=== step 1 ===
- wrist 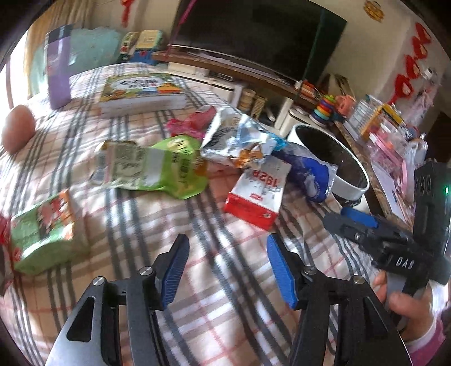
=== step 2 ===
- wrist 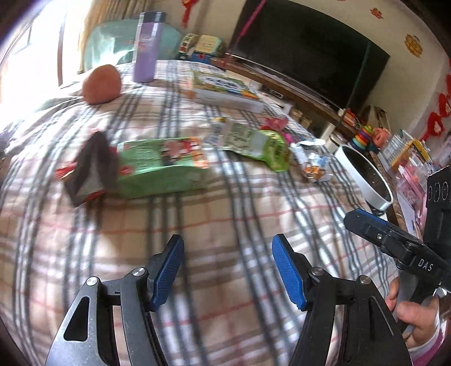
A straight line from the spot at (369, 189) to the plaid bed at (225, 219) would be 32 cm long.
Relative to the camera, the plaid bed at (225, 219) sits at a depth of 17 cm.
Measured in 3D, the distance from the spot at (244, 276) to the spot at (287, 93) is 123 cm.
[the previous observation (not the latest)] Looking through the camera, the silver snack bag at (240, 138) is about 15 cm away.
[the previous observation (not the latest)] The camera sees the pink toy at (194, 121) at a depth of 22 cm.
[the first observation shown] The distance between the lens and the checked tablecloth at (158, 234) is 14 cm.
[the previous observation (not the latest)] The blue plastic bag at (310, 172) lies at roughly 20 cm from the camera.
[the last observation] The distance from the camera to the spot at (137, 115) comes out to 25 cm.
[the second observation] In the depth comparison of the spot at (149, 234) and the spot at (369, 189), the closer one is the spot at (149, 234).
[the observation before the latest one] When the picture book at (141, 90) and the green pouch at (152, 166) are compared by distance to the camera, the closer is the green pouch.
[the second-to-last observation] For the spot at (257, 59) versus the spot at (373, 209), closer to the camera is the spot at (373, 209).
